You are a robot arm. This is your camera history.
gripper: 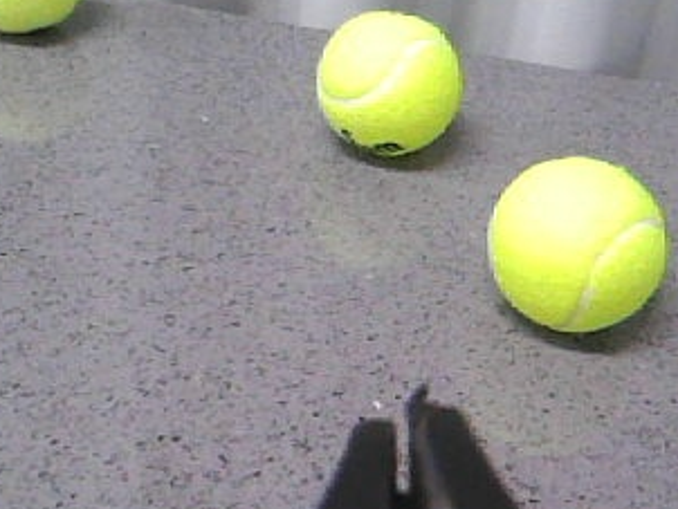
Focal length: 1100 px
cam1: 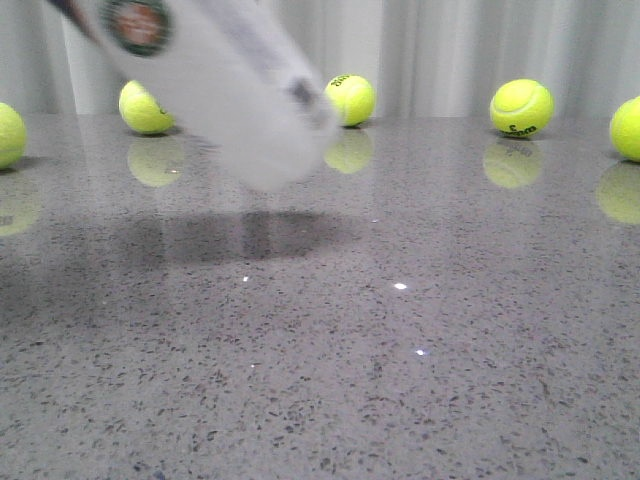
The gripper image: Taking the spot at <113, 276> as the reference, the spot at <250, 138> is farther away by 9.7 centimeters.
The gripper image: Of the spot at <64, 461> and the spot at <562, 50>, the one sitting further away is the spot at <562, 50>.
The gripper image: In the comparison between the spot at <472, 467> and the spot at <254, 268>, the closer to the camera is the spot at <472, 467>.
